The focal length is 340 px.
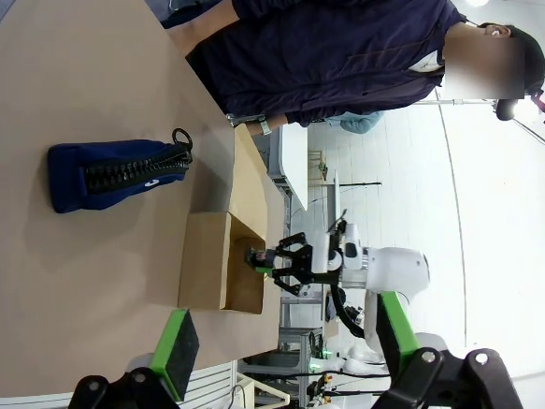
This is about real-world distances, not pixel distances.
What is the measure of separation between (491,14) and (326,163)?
3.669m

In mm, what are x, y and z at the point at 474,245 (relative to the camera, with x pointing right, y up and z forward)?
(2608, -522, 3831)

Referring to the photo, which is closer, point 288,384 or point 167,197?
point 167,197

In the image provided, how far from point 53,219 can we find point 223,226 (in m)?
0.323

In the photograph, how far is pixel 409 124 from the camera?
465.4 cm

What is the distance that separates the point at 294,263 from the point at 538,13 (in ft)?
19.954

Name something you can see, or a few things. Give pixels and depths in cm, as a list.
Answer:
- box (206,273): 59.2 cm

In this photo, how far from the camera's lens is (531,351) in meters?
3.054

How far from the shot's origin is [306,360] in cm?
246.4

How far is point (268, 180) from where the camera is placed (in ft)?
3.842

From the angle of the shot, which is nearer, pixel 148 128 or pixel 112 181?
pixel 112 181

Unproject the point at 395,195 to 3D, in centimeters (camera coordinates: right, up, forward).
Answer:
(168.5, 13.3, 443.2)

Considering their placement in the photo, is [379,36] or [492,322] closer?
[379,36]

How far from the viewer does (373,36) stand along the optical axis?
0.672 meters

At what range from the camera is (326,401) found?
272.8cm

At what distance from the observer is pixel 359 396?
100.29 inches

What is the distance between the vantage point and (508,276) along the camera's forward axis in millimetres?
3541

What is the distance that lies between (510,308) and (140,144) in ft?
15.001
